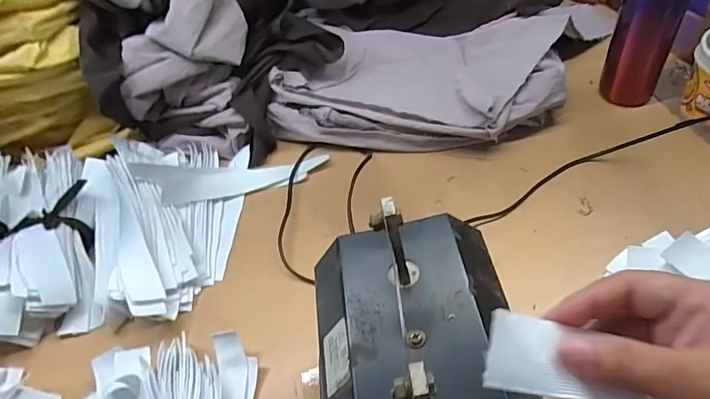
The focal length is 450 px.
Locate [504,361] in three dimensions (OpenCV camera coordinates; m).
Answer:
(0.062, 0.067, 0.174)

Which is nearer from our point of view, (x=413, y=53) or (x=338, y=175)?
(x=338, y=175)

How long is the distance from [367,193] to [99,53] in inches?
14.07

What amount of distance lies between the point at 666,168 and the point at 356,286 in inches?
17.05

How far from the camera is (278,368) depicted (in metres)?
0.435

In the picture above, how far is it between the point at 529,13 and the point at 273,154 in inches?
16.50

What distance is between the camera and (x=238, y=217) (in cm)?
58.3

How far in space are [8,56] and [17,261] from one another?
9.07 inches

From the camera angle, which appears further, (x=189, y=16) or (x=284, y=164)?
(x=284, y=164)

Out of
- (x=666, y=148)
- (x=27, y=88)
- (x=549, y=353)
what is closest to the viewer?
(x=549, y=353)

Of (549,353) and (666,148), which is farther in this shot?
(666,148)

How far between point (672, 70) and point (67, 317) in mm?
824

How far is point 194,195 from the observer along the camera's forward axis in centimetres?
59.0

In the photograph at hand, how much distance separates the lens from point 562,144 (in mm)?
554

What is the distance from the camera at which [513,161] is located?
558mm

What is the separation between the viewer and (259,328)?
464 millimetres

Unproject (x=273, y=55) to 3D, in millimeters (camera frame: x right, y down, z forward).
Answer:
(-105, -194, 649)

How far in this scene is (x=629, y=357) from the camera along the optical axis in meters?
0.155

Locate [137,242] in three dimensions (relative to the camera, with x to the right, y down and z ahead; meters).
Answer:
(-0.229, 0.048, 0.523)

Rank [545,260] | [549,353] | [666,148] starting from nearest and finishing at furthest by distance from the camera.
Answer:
[549,353]
[545,260]
[666,148]

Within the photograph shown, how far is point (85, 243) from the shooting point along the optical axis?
56.4cm

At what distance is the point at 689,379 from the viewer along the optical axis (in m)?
0.141

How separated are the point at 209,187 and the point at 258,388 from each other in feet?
0.904
